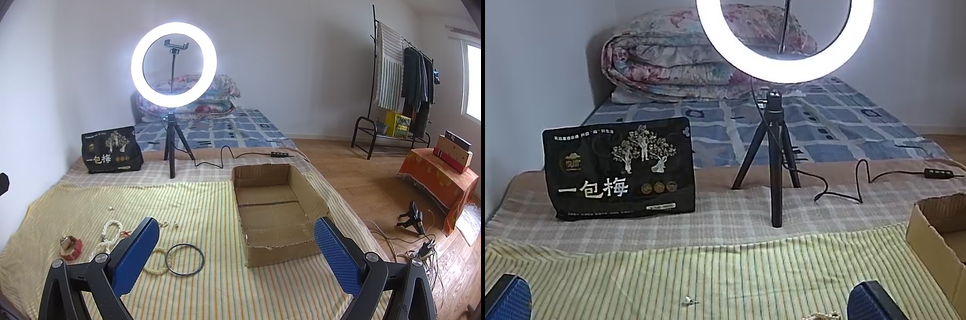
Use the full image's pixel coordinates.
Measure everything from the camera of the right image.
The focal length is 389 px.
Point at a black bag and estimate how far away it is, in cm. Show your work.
Position in the image: (620, 167)
Endpoints: (544, 175), (693, 164)
Span in pixels = sqrt((693 - 544)^2 + (175 - 164)^2) = 149 px
True span: about 23.6 cm
Depth = focal length * true span / span in pixels = 389 * 23.6 / 149 = 61.6 cm
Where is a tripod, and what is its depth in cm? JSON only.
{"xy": [779, 101], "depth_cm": 57.7}
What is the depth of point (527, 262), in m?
0.495
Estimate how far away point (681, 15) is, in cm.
122.8
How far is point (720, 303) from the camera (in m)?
0.429
